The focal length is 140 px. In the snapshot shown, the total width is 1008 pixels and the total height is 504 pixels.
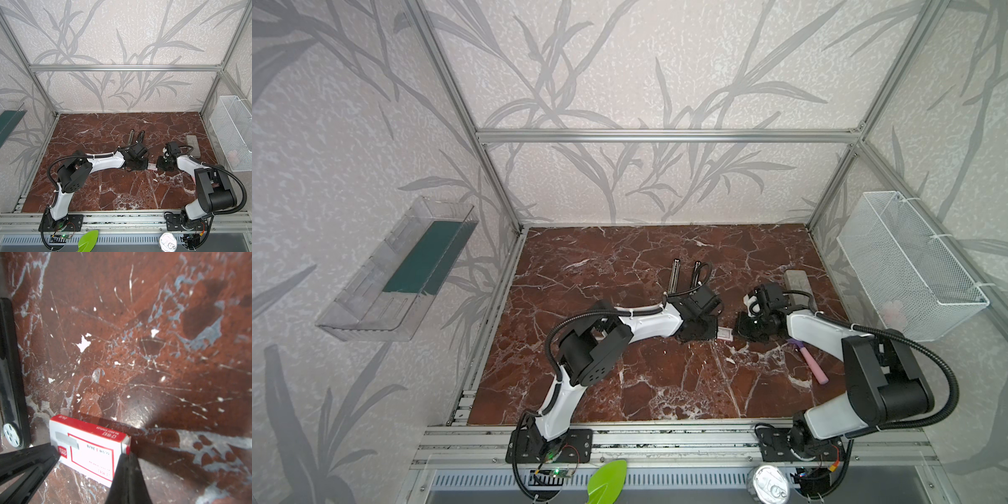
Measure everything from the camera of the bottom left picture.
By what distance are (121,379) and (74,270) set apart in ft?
0.244

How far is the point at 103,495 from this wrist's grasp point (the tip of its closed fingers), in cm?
6.2

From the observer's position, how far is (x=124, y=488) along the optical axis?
0.065 metres

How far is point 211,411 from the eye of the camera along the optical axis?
2.93 inches

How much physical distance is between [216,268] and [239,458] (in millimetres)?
87

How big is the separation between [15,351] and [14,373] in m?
0.021

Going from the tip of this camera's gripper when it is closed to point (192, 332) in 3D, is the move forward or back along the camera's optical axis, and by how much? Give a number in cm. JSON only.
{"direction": "back", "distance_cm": 2.3}

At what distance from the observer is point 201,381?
7.4cm

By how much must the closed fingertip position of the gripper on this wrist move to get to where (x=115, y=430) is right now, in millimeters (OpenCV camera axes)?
(-7, -15, 12)

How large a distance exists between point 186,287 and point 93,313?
57 millimetres

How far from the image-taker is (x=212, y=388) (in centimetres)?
7.2

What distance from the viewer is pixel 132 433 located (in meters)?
0.099

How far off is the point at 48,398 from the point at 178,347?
0.397 feet

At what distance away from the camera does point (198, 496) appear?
0.286 feet

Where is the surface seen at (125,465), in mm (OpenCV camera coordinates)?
(0, 46, 80)

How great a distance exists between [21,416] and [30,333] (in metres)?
0.084

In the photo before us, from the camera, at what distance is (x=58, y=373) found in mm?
121

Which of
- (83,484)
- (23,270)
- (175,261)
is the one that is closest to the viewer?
(175,261)

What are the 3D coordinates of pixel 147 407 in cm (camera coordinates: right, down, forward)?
(1.4, 1.8, 9.0)

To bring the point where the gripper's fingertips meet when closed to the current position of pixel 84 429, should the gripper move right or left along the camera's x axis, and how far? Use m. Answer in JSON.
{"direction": "left", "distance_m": 0.030}

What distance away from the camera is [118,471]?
0.076 meters

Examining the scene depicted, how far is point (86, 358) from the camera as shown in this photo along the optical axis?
0.342 feet

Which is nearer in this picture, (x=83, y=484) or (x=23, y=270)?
(x=23, y=270)

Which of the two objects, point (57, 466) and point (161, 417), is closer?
point (161, 417)

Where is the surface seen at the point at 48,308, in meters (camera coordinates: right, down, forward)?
(-0.060, -0.050, 0.111)

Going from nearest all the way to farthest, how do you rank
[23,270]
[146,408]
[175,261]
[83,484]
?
[175,261], [146,408], [23,270], [83,484]

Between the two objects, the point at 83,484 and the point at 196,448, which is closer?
the point at 196,448
